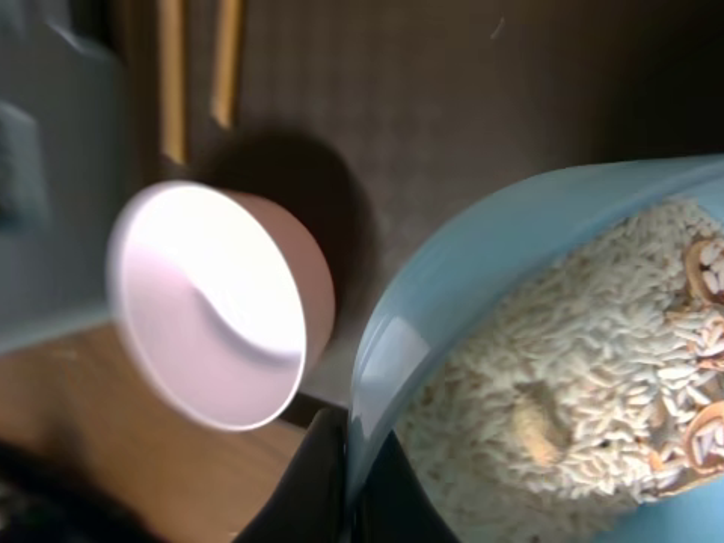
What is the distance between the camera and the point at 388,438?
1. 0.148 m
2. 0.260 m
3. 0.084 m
3

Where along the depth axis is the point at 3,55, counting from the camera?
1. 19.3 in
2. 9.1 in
2

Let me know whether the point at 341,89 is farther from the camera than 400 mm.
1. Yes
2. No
2

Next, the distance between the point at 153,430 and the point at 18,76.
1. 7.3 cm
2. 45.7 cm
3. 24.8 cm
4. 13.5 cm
3

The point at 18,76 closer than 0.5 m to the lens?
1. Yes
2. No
1

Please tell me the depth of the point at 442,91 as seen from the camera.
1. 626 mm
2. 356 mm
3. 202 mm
3

